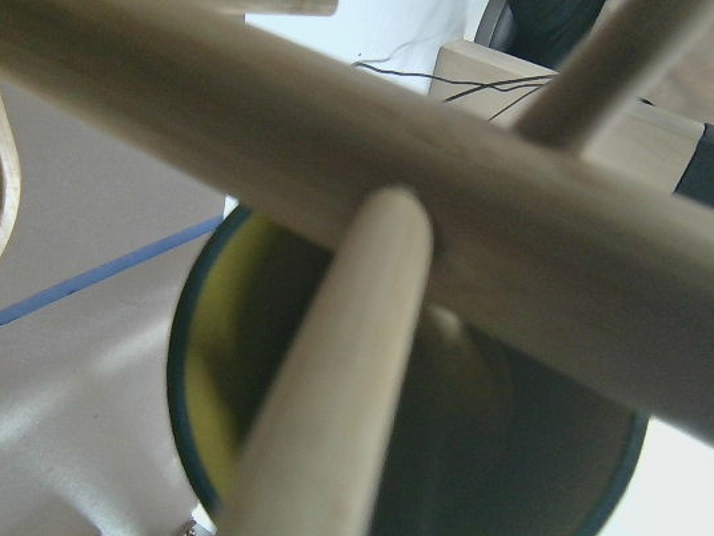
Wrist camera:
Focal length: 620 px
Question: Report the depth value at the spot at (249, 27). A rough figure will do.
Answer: around 0.10 m

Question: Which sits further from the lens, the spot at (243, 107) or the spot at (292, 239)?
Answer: the spot at (292, 239)

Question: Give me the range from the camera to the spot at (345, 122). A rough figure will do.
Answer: around 0.09 m

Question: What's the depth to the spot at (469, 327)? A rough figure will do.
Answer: around 0.14 m

